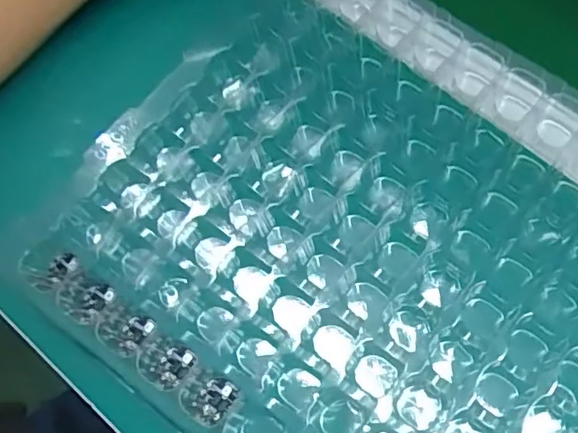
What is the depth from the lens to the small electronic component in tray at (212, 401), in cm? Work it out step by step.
Edge pixels: (225, 377), (194, 419)
Physical size across the view: about 2.9 cm
Size in pixels = sqrt((225 - 194)^2 + (419 - 377)^2) = 52 px
Focal length: about 560 px
Depth = focal length * physical size / size in pixels = 560 * 2.9 / 52 = 31.2 cm
